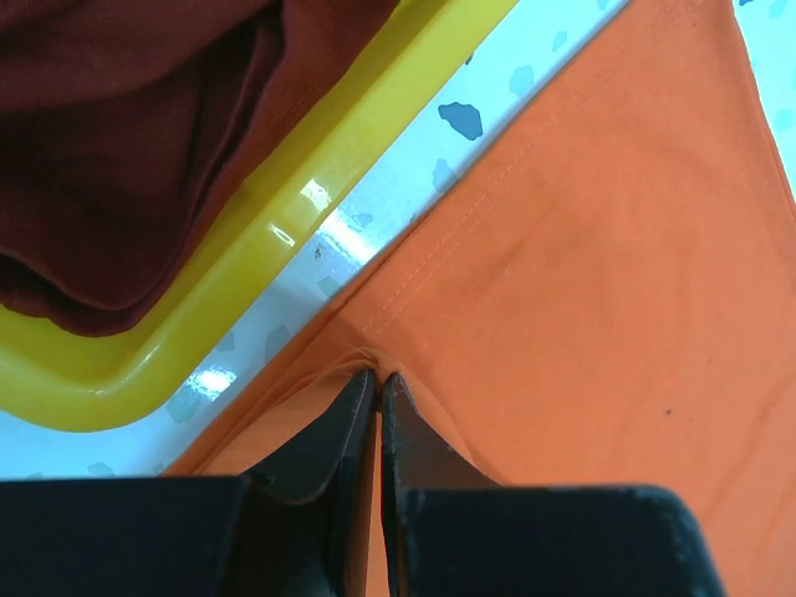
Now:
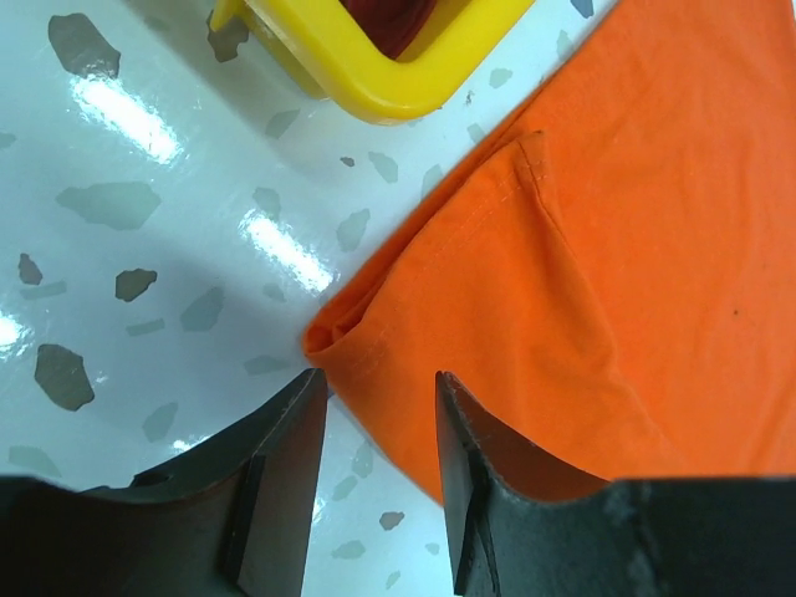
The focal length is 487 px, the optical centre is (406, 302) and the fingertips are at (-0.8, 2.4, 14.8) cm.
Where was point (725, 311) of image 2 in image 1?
[655, 412]
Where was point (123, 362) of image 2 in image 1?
out of view
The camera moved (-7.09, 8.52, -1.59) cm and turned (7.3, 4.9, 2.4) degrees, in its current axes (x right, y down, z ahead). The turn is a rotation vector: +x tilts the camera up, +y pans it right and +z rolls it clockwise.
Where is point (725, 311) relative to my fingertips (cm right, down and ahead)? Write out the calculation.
In image 1: (655, 412)
Lens distortion: small
Without the rotation = (655, 412) rotated by (-7.3, -4.9, -2.4) degrees = (618, 464)
Disparity in y = 464 − 311 = 153 px
Pixels from centre = 464 − 302 = 162 px
Depth = (focal length × move down − pixels from centre × move ahead) / disparity = (487 × 8.52 − 162 × (-1.59)) / 153 = (4149.24 − (-257.58)) / 153 = 4406.82 / 153 = 28.8 cm
Right of the camera ≈ 19.2 cm
Down from the camera ≈ 0.5 cm
From the fingertips = (right, down, depth) − fingertips = (19.2, 0.5, 28.8) − (-0.8, 2.4, 14.8) = (20.0, -1.9, 14.0) cm
If I closed now, would that point be between the fingertips? no
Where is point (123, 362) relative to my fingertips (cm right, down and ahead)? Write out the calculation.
In image 1: out of view, so can't triangulate
Depth by eye ≈ 14.6 cm
Right of the camera = (x − centre x) × depth / focal length = (123 − 406) × 14.6 / 487 = -8.5 cm
Down from the camera = (y − centre y) × depth / focal length = (362 − 302) × 14.6 / 487 = 1.8 cm
From the fingertips = (right, down, depth) − fingertips = (-8.5, 1.8, 14.6) − (-0.8, 2.4, 14.8) = (-7.7, -0.6, -0.2) cm
If I closed now, would that point be between the fingertips? no
